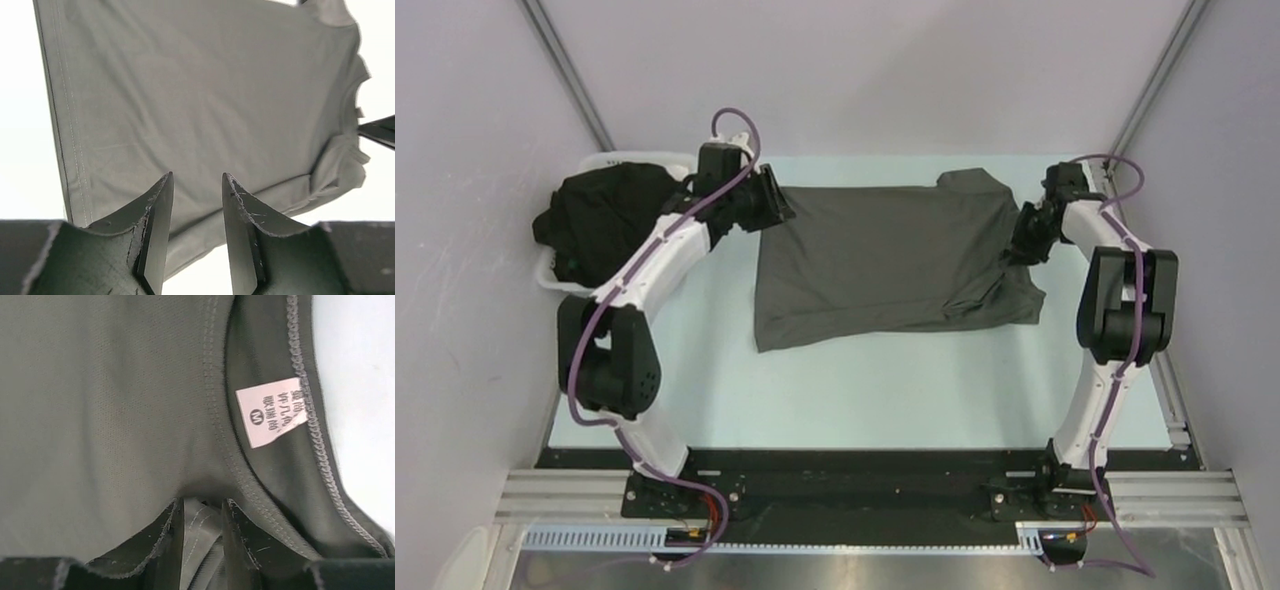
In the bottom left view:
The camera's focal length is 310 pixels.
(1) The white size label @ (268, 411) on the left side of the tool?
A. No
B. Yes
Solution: A. No
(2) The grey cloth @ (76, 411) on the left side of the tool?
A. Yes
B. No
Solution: A. Yes
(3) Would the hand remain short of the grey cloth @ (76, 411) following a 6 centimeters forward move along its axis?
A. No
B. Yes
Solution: B. Yes
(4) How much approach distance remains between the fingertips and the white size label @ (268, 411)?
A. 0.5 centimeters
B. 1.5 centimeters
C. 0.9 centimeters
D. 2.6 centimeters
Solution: D. 2.6 centimeters
